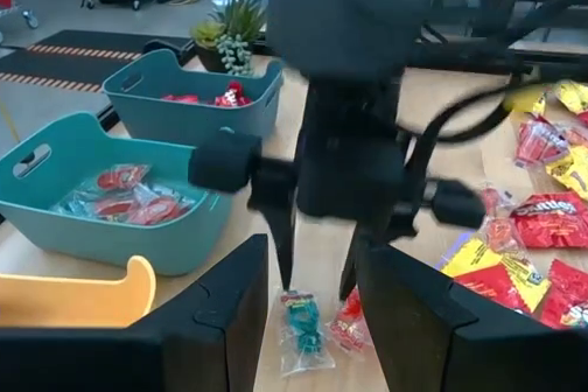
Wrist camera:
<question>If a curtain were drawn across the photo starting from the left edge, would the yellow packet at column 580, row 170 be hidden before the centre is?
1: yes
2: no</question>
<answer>2: no</answer>
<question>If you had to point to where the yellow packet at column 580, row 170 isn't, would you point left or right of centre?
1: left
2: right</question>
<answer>1: left</answer>
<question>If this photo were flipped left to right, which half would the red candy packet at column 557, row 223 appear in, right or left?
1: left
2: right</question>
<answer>1: left</answer>
